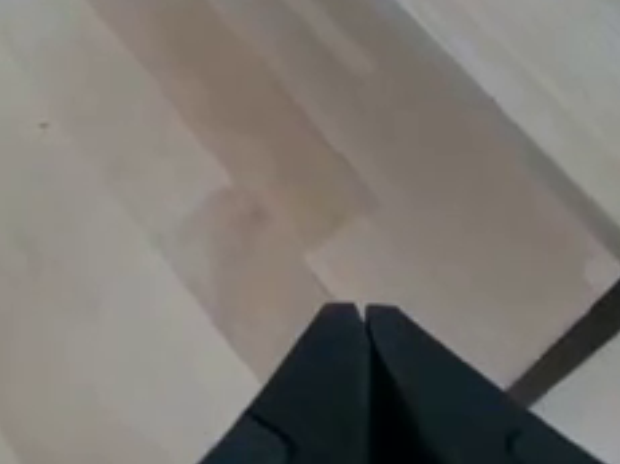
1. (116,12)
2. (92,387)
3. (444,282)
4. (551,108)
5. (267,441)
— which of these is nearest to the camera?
(267,441)

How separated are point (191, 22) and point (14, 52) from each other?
87mm

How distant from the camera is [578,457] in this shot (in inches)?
2.77

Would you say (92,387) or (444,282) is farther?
(444,282)

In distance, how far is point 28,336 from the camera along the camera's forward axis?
35.9cm

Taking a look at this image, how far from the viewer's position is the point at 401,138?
1.349ft

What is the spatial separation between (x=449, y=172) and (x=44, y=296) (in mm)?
189

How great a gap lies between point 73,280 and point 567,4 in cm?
22.6

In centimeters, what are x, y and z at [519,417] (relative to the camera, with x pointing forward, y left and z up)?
(7.7, -1.8, -1.6)

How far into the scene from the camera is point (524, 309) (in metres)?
0.381

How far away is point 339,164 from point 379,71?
0.057 meters

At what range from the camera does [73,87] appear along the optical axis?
0.409 m

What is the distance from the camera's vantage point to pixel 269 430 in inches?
2.86

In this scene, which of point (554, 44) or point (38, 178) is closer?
point (554, 44)

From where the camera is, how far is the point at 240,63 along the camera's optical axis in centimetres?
42.1

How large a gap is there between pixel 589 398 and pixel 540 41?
0.172m

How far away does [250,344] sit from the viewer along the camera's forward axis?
0.365 m

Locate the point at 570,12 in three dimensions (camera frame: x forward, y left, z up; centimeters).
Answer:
(26.3, -7.9, 6.7)

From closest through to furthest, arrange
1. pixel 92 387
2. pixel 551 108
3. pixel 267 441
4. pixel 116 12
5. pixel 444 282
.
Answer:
pixel 267 441 → pixel 551 108 → pixel 92 387 → pixel 444 282 → pixel 116 12

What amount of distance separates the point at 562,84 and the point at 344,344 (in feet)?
0.598

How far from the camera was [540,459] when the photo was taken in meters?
0.069

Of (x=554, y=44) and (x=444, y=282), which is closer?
(x=554, y=44)

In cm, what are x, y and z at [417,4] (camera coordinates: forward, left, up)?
(26.1, -3.2, 6.9)
